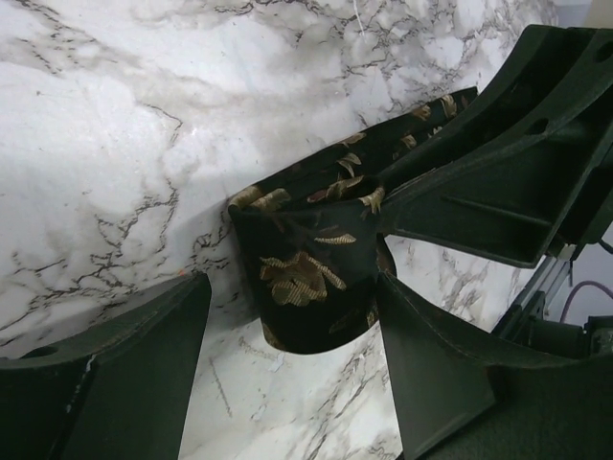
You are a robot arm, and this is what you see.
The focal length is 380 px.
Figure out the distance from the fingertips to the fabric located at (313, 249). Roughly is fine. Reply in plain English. Measured at the fingertips, my distance to the fabric is 19 mm.
